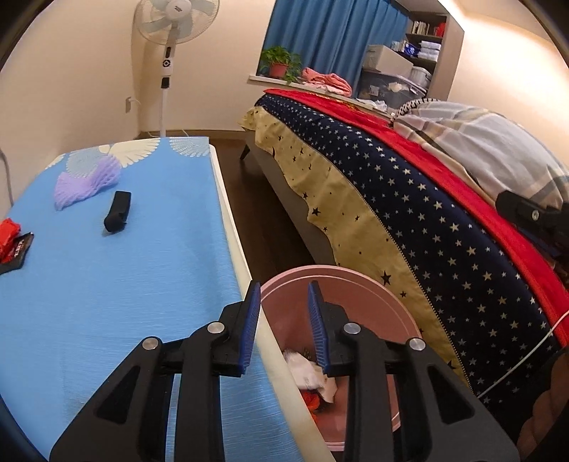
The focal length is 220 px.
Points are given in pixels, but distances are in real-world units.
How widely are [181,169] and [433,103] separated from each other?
0.787 meters

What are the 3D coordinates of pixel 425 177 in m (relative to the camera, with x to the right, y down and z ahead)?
(0.220, -0.086, 0.285)

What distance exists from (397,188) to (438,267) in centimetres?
13.9

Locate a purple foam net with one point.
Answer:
(85, 181)

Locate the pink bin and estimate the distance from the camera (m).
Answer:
(356, 302), 0.324 m

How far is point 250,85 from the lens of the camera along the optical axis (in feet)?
4.118

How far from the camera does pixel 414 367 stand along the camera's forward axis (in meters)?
0.052

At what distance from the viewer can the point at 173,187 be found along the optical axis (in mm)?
313

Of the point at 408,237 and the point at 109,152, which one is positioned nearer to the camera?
the point at 408,237

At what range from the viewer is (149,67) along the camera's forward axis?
882 mm

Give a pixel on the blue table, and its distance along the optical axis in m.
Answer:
[107,302], 0.153 m

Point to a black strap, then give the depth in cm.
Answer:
(117, 211), 22.1 cm

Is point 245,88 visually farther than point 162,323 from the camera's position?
Yes

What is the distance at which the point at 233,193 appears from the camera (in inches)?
39.44

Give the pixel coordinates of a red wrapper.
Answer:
[9,233]

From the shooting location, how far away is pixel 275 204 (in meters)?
1.001

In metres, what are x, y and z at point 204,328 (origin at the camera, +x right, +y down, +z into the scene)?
(-0.031, 0.037, 0.074)

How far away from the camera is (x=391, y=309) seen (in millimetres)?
289

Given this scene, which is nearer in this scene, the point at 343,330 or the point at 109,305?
the point at 343,330

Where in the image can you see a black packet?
(16, 251)

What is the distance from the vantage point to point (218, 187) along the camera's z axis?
330mm

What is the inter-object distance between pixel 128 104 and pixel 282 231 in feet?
3.692

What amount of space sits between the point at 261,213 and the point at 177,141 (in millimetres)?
529
